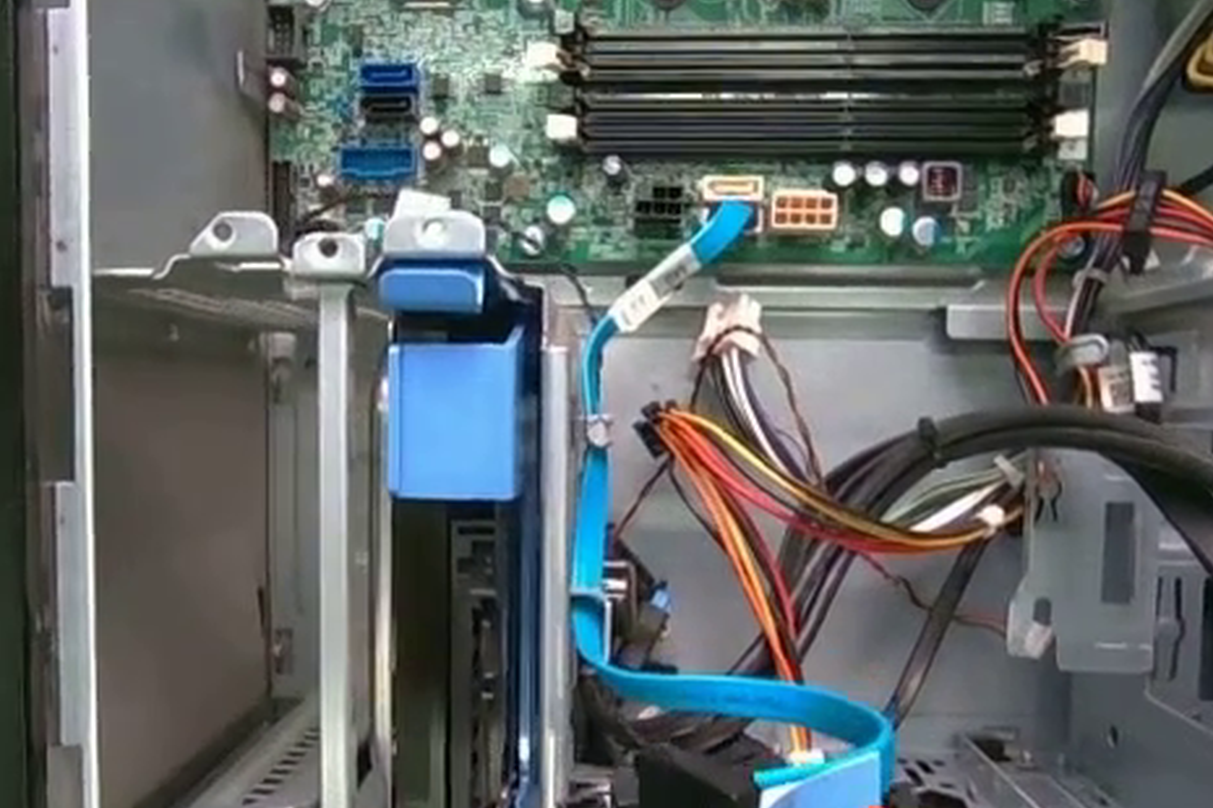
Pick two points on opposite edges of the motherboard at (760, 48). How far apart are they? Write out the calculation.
Real size ≈ 24.1 cm
Edge pixels: (267, 48), (1102, 48)
Size in pixels = 1102 - 267 = 835 px
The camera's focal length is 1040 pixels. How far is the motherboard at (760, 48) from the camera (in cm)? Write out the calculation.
Depth = focal length · real size / size in pixels = 1040 · 24.1 / 835 = 30.0 cm
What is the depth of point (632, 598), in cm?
30.8
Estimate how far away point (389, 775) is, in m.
0.19
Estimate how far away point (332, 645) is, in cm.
18.5
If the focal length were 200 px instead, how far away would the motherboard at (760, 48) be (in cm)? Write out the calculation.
Depth = focal length · real size / size in pixels = 200 · 24.1 / 835 = 5.8 cm
